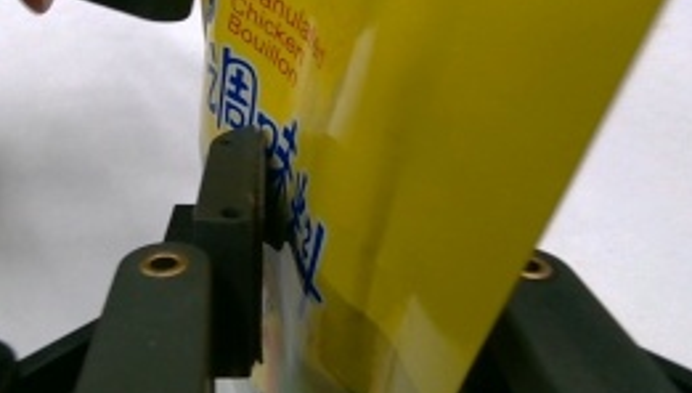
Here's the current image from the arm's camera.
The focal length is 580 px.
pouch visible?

yep

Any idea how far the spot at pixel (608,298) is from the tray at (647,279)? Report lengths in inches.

not in this picture

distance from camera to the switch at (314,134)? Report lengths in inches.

switch not visible

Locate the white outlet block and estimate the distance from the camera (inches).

not in the image

